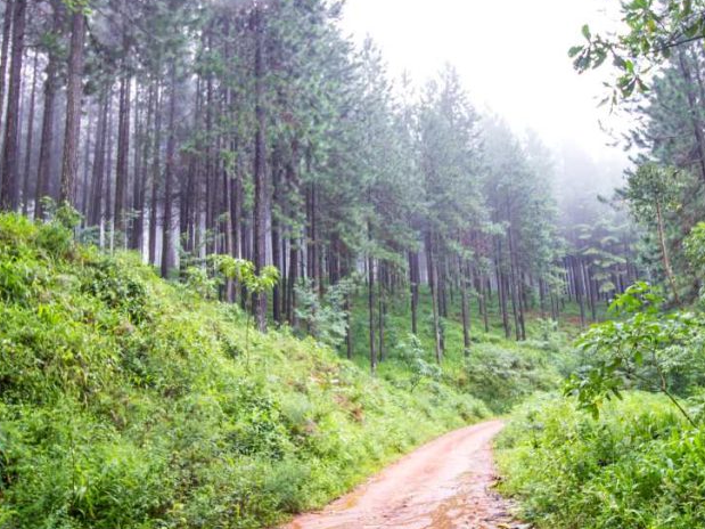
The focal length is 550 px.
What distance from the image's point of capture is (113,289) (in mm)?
11662

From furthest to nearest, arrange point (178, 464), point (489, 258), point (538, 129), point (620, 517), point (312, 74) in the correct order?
1. point (538, 129)
2. point (489, 258)
3. point (312, 74)
4. point (178, 464)
5. point (620, 517)

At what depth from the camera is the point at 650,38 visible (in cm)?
476

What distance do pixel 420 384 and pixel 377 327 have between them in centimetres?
880

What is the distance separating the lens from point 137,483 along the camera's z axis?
6277 mm

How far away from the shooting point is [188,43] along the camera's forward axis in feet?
62.3

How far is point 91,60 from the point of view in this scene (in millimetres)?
19413

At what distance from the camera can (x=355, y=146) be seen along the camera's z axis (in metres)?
26.6

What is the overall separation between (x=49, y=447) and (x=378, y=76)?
27.8m

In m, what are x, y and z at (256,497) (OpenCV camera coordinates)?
(-1.33, 3.27, 7.71)

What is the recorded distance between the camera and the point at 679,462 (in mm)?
5144

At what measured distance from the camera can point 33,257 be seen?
35.4 ft

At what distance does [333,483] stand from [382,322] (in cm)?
2147

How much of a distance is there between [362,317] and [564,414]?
26.5 metres

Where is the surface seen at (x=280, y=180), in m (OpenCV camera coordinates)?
(-3.04, -3.55, 23.87)

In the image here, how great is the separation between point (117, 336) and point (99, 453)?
372 centimetres

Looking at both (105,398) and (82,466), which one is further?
(105,398)

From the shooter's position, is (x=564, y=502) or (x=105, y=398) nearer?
(x=564, y=502)

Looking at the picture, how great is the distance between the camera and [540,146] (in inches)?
2341

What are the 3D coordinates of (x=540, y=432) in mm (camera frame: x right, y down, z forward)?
(3675, 3283, 10632)

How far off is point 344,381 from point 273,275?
14.2 ft

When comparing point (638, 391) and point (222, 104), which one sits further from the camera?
point (222, 104)

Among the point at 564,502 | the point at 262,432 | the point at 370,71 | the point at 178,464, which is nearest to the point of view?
the point at 564,502
